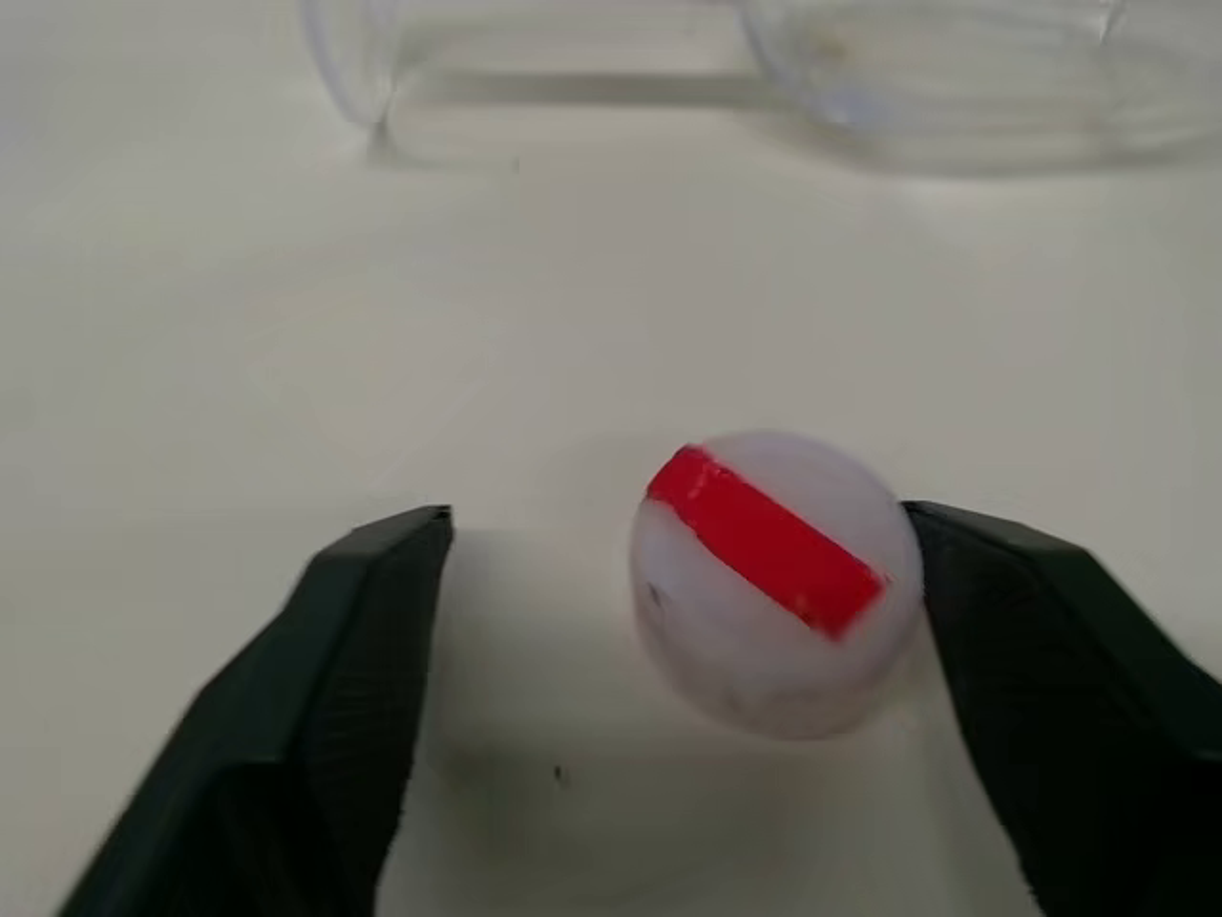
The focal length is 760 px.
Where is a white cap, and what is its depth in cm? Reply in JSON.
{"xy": [774, 579], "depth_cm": 8.4}
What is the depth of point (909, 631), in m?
0.085
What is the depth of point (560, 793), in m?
0.088
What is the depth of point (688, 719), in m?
0.095
